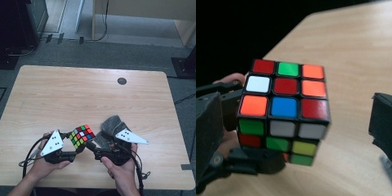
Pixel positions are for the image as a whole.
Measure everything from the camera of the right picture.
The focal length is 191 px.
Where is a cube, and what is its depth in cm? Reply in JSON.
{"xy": [283, 108], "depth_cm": 12.0}
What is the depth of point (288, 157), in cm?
14.2
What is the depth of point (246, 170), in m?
0.14
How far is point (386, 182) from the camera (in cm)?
19.1
